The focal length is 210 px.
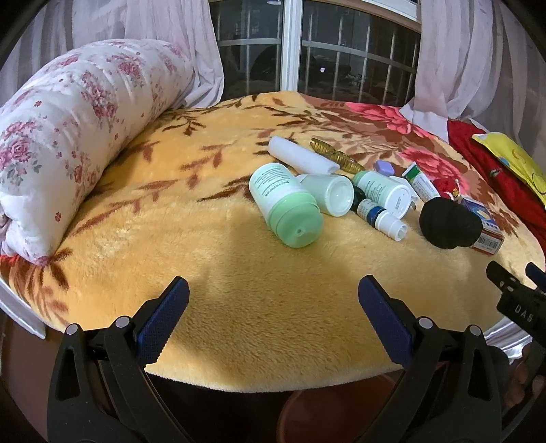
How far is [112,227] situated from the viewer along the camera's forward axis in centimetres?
17.8

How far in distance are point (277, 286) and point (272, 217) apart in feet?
0.188

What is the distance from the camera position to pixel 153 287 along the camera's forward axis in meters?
0.134

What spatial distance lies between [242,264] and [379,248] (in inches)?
4.67

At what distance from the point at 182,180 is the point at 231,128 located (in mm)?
201

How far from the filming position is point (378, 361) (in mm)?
115

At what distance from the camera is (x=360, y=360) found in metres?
0.116

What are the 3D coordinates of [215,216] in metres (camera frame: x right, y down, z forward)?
(-0.058, -0.005, 0.201)

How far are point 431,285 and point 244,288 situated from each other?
0.510 feet

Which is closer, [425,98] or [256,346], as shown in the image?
[256,346]

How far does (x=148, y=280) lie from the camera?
0.137 meters

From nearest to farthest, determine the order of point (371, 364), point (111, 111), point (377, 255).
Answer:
point (371, 364), point (377, 255), point (111, 111)

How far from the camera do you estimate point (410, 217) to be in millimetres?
225

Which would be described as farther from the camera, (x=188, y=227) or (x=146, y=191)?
(x=146, y=191)

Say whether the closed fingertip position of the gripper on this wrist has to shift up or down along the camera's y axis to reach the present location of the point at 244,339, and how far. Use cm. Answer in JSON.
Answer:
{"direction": "down", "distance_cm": 4.3}

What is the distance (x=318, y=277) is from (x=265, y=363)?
7.4 cm

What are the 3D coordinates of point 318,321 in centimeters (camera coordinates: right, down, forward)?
(3.0, 6.8, 12.8)

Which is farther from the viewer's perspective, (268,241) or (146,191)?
(146,191)

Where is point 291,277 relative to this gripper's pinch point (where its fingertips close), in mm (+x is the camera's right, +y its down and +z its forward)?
(13, 7, 21)

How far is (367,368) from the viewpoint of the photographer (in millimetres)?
115

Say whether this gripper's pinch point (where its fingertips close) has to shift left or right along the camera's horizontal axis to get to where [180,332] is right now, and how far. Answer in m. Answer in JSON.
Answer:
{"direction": "left", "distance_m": 0.065}

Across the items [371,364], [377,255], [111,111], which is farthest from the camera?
[111,111]

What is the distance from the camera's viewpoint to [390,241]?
0.177m

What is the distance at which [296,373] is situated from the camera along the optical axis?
0.115m

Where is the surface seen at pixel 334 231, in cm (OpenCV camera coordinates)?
(5.6, 0.9, 18.9)

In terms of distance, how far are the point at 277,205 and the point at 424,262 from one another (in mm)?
145

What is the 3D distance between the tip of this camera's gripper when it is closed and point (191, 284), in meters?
0.063
